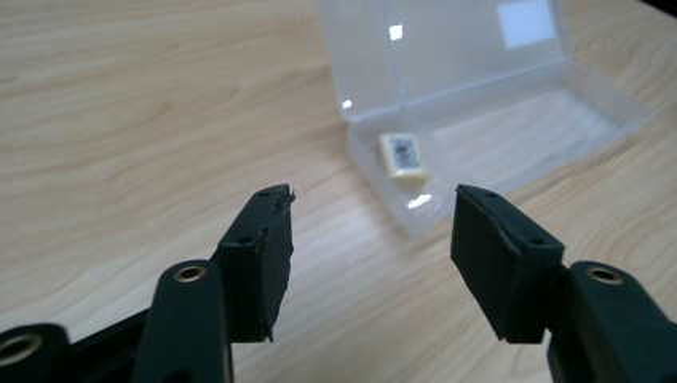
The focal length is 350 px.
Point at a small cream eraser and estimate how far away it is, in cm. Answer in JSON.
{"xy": [401, 149], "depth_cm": 20.0}
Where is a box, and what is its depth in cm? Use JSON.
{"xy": [457, 74], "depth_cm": 22.9}
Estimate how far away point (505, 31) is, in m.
0.249
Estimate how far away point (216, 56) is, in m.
0.253
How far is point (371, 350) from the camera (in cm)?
14.5
